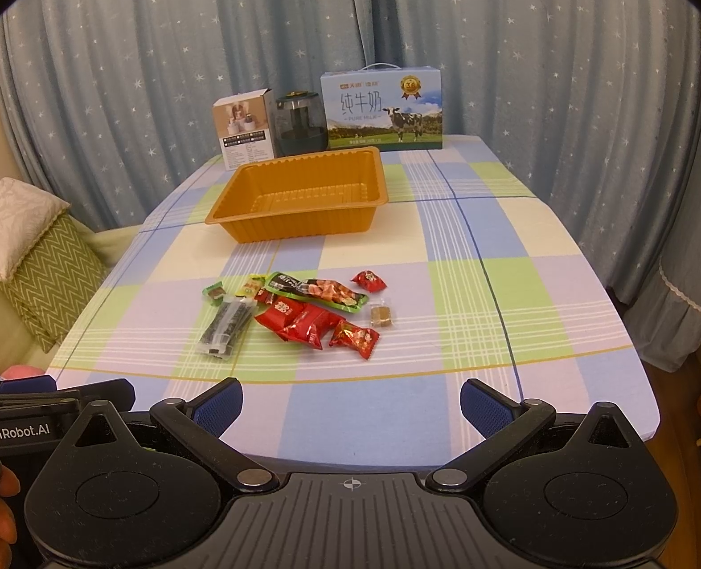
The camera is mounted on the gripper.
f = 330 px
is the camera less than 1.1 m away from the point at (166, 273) yes
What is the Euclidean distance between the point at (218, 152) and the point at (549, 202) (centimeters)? 123.1 cm
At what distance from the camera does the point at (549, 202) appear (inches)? 43.5 in
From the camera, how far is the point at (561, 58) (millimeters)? 712 mm
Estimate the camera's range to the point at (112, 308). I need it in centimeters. 43.9 cm
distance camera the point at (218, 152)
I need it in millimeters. 1008 mm
